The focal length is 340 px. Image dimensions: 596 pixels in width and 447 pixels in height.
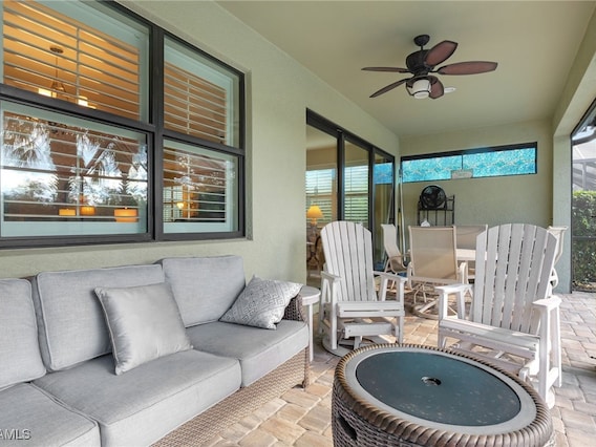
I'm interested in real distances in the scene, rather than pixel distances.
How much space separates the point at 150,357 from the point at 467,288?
2236mm

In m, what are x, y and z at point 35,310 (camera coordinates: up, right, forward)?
(-0.39, -1.18, 1.48)

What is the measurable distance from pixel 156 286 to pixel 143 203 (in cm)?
78

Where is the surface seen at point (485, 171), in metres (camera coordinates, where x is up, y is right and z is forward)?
(1.00, 3.59, 6.48)

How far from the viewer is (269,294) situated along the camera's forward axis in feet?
7.36

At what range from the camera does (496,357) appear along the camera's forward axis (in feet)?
8.35

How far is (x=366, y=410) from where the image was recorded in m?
1.13

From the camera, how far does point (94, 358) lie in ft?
5.34

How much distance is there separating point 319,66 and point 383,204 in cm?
339

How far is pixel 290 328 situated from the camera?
7.05 feet

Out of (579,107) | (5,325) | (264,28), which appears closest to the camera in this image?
(5,325)

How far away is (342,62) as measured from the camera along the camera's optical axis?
379 cm

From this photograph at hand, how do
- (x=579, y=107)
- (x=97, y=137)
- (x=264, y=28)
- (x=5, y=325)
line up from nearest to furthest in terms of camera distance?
(x=5, y=325) → (x=97, y=137) → (x=264, y=28) → (x=579, y=107)

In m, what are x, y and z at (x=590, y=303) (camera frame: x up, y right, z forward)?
(-1.11, 4.04, 4.69)

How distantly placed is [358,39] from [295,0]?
85cm

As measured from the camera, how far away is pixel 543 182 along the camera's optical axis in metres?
5.95

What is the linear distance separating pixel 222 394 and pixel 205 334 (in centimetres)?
50

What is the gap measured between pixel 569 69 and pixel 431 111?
1811mm

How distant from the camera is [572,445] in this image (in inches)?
68.9

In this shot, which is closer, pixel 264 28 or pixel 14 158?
pixel 14 158

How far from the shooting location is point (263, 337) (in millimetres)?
1969

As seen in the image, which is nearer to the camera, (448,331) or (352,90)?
(448,331)

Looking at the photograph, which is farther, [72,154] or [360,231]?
[360,231]
